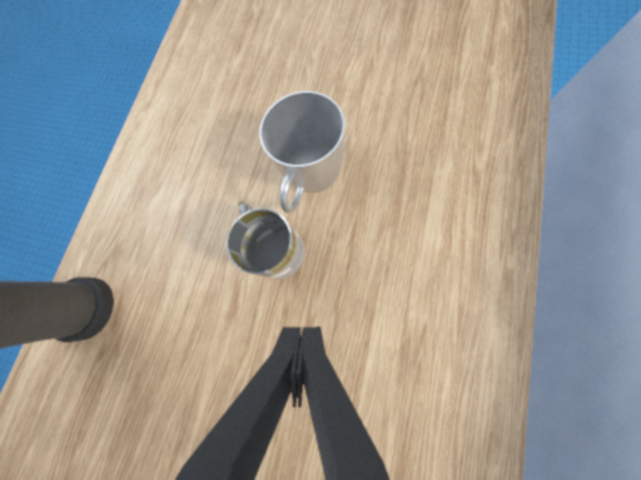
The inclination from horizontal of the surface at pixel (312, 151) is 0°.
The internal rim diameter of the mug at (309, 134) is 95 millimeters.
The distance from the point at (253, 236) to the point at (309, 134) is 170 millimeters.
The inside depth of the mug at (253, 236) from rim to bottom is 71 millimeters.
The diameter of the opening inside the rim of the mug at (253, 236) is 71 millimeters.
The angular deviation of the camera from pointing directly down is 15°.
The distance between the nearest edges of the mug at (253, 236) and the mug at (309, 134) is 9 millimeters.
